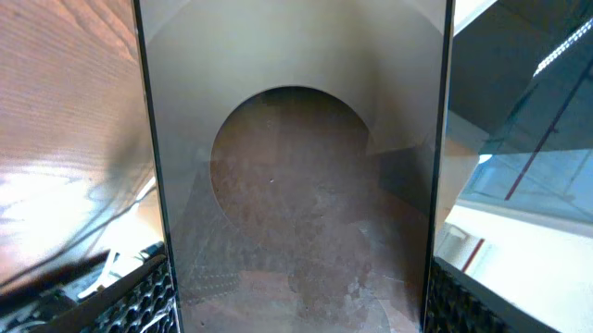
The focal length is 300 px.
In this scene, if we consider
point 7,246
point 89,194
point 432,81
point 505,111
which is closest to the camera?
point 432,81

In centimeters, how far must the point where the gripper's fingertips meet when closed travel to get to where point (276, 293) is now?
0.9

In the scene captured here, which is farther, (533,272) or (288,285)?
(533,272)

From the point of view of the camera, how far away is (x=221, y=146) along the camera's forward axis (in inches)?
3.42

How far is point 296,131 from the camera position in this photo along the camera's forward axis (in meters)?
0.085

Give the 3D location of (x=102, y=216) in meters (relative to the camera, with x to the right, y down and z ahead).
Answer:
(-0.360, 0.092, 0.546)

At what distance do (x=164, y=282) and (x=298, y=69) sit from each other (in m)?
0.075

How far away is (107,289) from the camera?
69 mm

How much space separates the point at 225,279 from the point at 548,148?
323.7cm

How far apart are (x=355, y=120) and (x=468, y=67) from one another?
3.610 feet

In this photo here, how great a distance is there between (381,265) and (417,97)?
0.050 m

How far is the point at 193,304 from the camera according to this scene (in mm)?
96

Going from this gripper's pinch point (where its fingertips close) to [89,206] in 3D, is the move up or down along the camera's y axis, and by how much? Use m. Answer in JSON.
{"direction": "down", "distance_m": 0.032}

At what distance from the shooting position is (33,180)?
1.148 ft

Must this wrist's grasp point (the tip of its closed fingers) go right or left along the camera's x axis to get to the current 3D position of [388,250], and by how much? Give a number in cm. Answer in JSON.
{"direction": "right", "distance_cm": 2.8}

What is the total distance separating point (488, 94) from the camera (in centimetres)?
98.2

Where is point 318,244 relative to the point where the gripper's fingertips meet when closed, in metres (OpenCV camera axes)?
(0.007, -0.010, -0.003)

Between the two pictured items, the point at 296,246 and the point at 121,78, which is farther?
the point at 121,78

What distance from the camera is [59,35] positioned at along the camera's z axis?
10.91 inches

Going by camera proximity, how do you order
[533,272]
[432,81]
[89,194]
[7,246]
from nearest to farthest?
[432,81]
[7,246]
[89,194]
[533,272]

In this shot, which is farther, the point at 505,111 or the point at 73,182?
the point at 505,111

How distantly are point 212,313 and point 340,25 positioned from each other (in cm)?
9.6

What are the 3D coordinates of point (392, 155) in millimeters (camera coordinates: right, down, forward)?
(26, -3, 85)

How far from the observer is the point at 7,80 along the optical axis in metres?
0.259

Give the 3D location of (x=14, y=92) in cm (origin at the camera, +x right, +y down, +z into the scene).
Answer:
(-25.7, -6.7, 26.9)

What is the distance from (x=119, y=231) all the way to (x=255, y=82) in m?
0.697

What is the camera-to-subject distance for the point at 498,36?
0.984m
